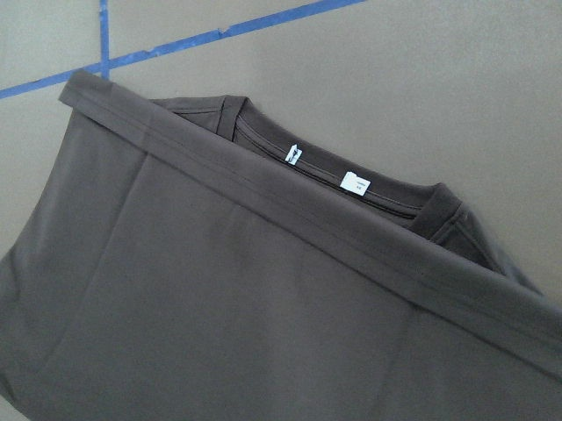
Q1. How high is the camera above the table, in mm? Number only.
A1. 299

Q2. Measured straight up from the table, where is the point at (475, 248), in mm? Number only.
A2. 0

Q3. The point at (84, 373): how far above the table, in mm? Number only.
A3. 16

